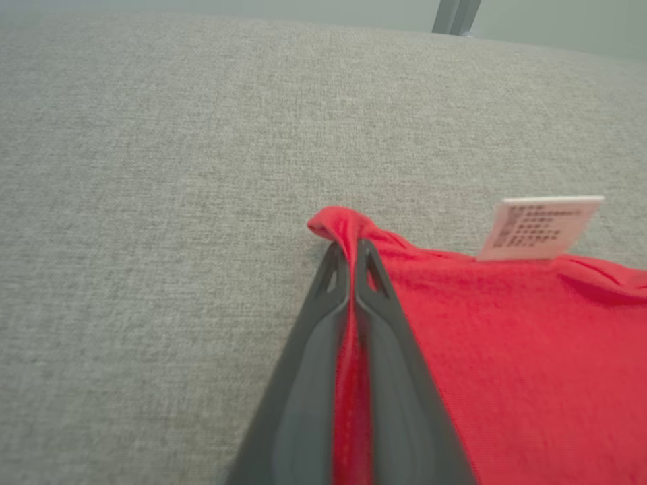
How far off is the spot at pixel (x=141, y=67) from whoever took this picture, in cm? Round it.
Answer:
approximately 18 cm
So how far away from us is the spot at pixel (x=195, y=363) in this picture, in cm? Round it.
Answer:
approximately 10 cm
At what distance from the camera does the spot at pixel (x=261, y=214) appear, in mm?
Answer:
approximately 127 mm
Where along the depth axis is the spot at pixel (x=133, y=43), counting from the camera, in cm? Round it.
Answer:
approximately 20 cm
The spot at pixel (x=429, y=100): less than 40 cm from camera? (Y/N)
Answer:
Y
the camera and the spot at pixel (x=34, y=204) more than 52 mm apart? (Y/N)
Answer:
Y
